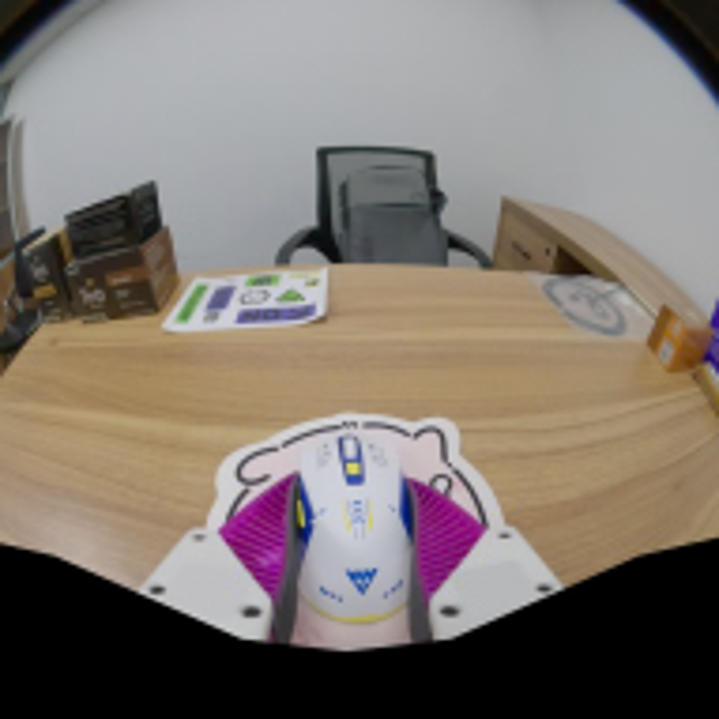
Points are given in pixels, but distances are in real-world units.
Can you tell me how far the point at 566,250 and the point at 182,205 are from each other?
1688 mm

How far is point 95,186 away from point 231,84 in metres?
0.991

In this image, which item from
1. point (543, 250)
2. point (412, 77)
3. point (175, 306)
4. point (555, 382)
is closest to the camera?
point (555, 382)

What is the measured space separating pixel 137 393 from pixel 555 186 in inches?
73.54

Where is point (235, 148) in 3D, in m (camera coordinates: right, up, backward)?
(-0.572, 0.986, -1.227)

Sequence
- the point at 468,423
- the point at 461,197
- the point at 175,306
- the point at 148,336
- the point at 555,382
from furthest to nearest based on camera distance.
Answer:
the point at 461,197 > the point at 175,306 > the point at 148,336 > the point at 555,382 > the point at 468,423

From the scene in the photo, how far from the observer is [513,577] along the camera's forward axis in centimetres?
6.8

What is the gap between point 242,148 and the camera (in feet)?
4.048

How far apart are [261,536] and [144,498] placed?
153mm

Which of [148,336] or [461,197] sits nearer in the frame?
[148,336]

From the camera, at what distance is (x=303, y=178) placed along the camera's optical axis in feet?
4.430

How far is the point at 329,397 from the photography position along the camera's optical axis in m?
0.270

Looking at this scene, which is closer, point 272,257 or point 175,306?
point 175,306

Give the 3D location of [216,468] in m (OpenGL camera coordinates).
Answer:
(-0.101, -0.079, -0.211)

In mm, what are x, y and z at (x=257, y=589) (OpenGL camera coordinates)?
(-26, -61, -68)

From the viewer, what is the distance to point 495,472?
0.214 m

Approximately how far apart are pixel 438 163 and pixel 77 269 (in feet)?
4.873

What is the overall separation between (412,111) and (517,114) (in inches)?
21.15

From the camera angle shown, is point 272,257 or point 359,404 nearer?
point 359,404

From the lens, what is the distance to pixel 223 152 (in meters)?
1.234

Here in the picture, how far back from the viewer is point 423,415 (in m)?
0.255

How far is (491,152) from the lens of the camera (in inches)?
49.29

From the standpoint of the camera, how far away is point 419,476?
209 millimetres
